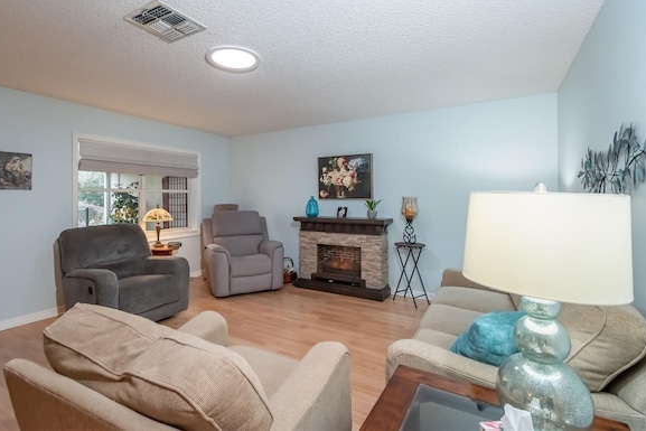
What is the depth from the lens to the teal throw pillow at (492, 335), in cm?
125.6
